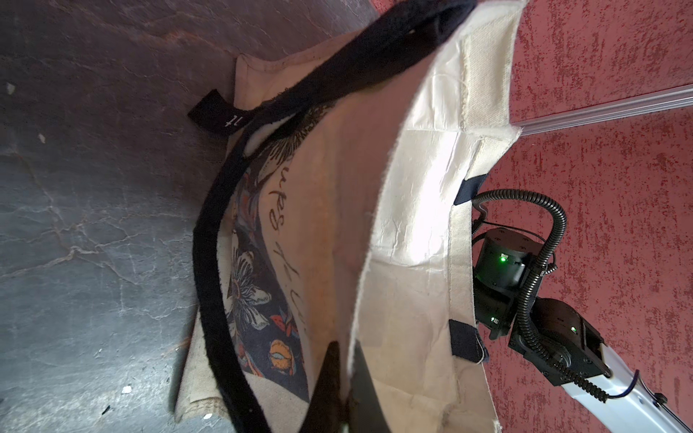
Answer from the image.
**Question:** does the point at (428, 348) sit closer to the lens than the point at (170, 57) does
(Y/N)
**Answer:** N

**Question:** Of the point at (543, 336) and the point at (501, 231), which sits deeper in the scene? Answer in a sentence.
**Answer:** The point at (501, 231) is more distant.

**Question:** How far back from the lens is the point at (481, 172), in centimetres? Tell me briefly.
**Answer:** Roughly 25.5 centimeters.

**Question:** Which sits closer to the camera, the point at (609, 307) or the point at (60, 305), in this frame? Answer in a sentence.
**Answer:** The point at (60, 305) is closer to the camera.

